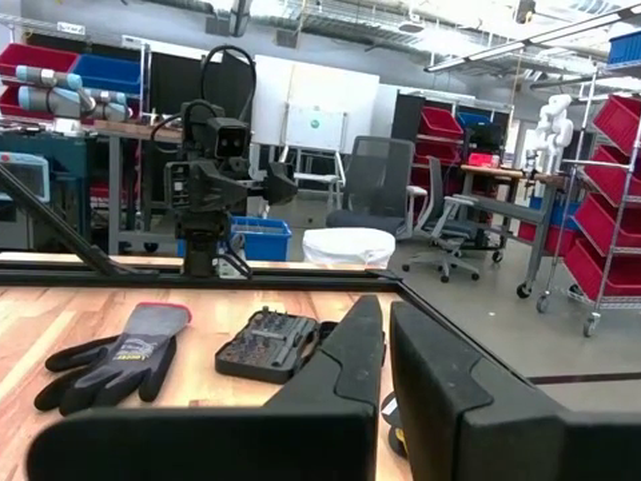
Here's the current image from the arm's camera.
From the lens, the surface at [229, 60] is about 351.6cm away.
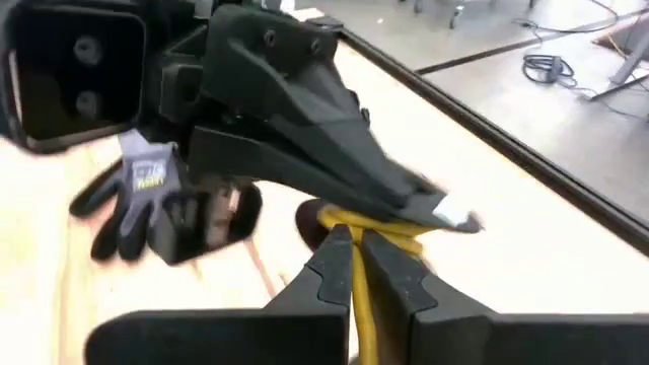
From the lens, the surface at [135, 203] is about 34.9cm away.
